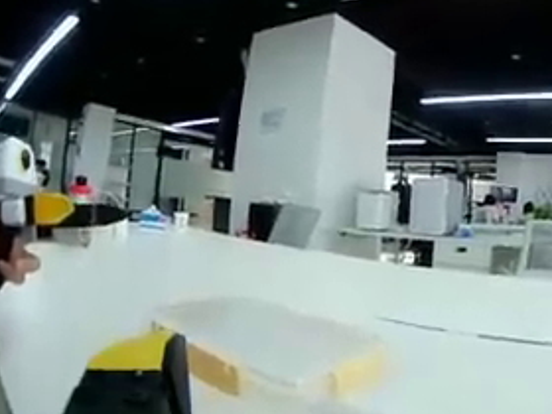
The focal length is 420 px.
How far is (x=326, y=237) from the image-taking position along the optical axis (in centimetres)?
342.6

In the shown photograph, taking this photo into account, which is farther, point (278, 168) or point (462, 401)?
point (278, 168)

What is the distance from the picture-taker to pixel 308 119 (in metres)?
3.481

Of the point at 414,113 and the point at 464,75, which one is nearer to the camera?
the point at 464,75

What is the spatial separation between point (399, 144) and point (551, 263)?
3.731 m

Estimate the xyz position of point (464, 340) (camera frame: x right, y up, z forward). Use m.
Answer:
(0.265, -0.205, 0.552)

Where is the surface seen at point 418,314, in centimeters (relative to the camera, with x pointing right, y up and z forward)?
(24.8, -19.9, 70.7)

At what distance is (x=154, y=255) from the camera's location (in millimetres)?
1222

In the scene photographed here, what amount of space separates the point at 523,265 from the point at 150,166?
5.656m

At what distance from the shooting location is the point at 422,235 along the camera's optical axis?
271.1 centimetres

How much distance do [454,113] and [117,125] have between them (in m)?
5.441

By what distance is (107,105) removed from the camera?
21.778 ft

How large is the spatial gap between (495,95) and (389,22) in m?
1.940

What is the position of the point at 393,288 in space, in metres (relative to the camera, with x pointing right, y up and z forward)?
(0.268, -0.196, 0.944)

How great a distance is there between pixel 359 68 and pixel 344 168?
3.198 ft

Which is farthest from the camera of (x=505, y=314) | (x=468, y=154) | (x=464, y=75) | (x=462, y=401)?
(x=468, y=154)

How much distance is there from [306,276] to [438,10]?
10.222 feet

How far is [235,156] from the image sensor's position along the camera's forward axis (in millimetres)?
4186

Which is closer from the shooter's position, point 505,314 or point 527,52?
point 505,314

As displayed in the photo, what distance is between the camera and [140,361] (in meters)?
0.107

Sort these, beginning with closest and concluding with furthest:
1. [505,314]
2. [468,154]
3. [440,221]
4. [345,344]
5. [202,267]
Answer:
[345,344]
[505,314]
[202,267]
[440,221]
[468,154]

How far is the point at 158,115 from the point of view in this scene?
6.444m

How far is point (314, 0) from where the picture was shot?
3.427m
